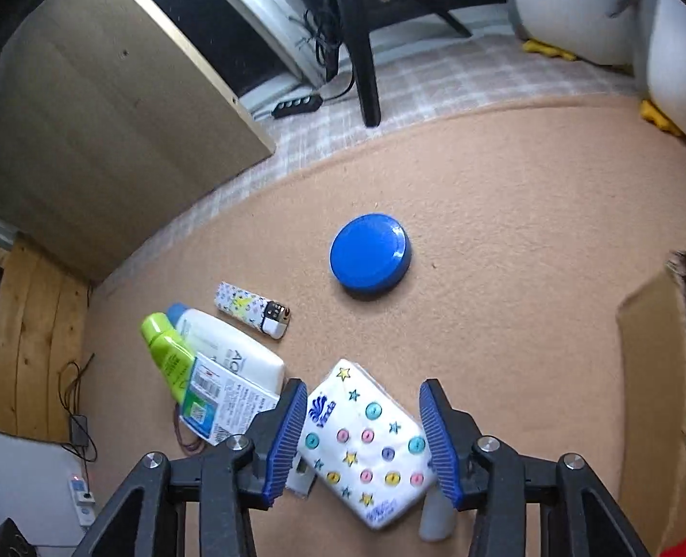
Query: Camera-to-point <302, 264> range? Answer in a sentence.
Result: The camera is 21.6 centimeters from point <302, 264>.
Query: i need the depth for point <459, 431>
Answer in a sentence.
Result: That's 7.6 centimeters.
Query: How far off is point <302, 264> from point <370, 481>? Tell me briefly.
Result: roughly 15.1 centimeters
